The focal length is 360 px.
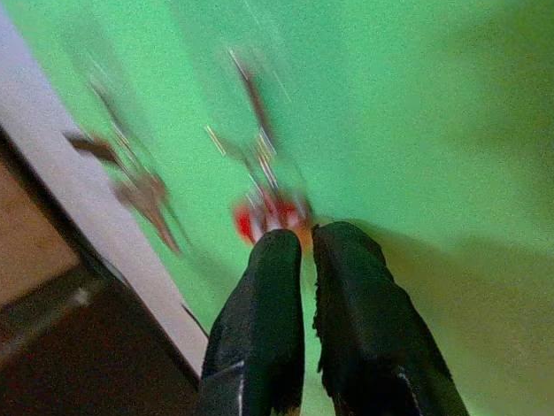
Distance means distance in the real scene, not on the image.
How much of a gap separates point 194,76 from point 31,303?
626 millimetres

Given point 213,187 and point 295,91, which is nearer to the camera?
point 295,91

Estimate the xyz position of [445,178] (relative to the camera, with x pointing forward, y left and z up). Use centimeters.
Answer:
(6.9, -3.3, 0.6)

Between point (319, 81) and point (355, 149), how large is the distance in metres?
0.017

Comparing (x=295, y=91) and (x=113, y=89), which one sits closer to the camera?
(x=295, y=91)

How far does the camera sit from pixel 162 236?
0.621 feet

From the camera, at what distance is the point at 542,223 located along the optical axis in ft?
0.203

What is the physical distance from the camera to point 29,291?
0.592m

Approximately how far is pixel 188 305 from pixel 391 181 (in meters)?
0.276

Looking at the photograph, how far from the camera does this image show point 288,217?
0.112 metres

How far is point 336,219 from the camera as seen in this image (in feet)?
0.323

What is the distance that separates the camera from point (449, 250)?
0.079m

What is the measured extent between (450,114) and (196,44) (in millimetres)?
69

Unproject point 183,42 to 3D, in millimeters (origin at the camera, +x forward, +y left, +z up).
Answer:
(100, 27, 47)

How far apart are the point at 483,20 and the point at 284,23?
1.48 inches

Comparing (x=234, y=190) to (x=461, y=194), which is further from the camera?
(x=234, y=190)

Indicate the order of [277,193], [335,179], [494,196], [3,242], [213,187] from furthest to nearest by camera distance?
[3,242]
[213,187]
[277,193]
[335,179]
[494,196]

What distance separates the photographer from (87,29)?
0.137m

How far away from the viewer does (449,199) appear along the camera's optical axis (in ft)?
0.235

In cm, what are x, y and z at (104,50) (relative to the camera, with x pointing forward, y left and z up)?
(13.7, 6.7, 6.1)

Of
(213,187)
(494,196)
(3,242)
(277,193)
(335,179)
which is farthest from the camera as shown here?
(3,242)

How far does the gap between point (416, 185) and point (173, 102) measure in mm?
87

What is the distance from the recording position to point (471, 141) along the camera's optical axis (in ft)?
0.204
